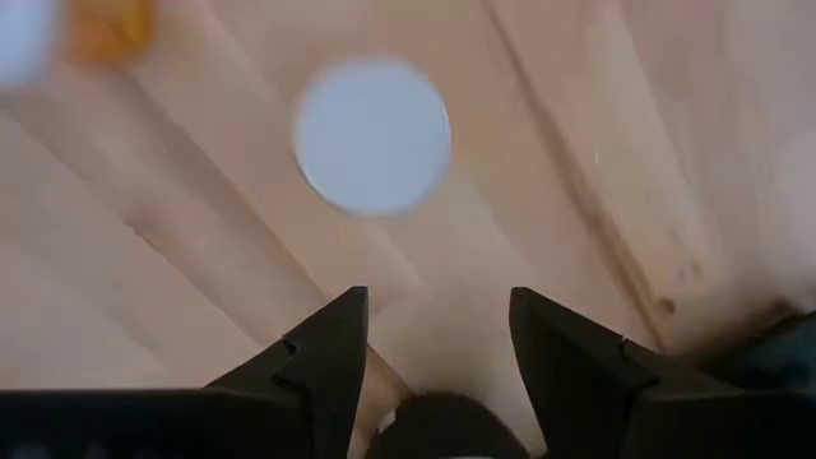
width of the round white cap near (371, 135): 0.044 meters
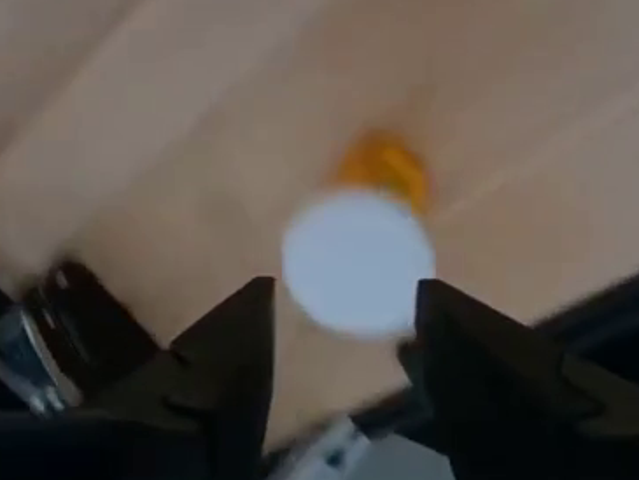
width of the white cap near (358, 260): 0.047 meters
